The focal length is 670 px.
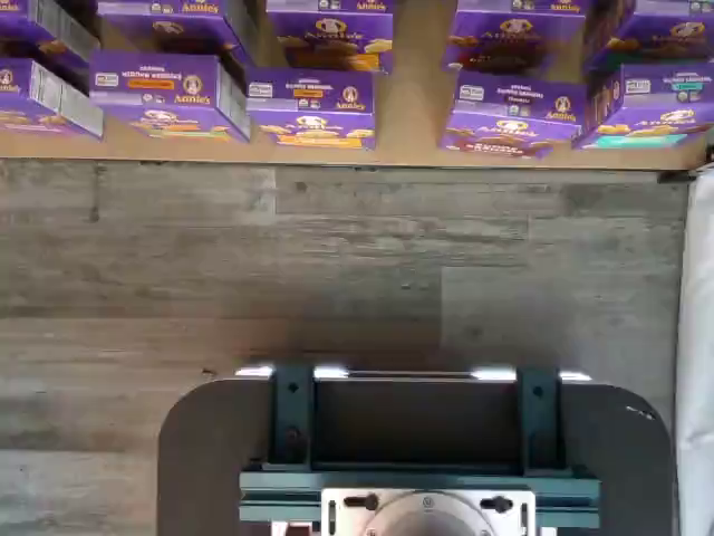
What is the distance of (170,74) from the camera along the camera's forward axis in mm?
716

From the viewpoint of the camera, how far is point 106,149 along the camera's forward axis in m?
0.937

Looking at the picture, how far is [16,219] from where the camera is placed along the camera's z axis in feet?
3.264

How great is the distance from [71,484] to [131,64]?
62.3 centimetres

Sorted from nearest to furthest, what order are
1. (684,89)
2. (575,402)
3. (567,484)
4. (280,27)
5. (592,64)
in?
(567,484), (575,402), (684,89), (280,27), (592,64)

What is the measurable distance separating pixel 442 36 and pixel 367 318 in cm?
40.2

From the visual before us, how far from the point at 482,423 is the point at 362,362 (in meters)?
0.351

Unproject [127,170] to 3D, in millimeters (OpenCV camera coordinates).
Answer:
(-350, -161, 990)

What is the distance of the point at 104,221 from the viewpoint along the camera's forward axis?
3.253 feet

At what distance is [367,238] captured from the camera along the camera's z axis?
98.1cm

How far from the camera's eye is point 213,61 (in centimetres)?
71.5

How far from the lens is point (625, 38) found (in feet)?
2.495

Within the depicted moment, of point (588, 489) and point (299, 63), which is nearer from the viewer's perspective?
point (588, 489)

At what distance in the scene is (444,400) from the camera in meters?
0.654

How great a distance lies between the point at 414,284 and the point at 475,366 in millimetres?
149

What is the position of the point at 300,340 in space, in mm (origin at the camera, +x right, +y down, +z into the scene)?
(-97, 88, 984)

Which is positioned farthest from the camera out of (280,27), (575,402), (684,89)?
(280,27)

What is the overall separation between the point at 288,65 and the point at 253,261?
0.280 m

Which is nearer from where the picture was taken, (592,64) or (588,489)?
(588,489)

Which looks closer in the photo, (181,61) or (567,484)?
(567,484)

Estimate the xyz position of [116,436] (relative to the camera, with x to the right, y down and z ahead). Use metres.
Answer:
(-0.366, 0.228, 0.992)

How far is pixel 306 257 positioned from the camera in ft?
3.227

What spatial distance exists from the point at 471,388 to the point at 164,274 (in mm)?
533
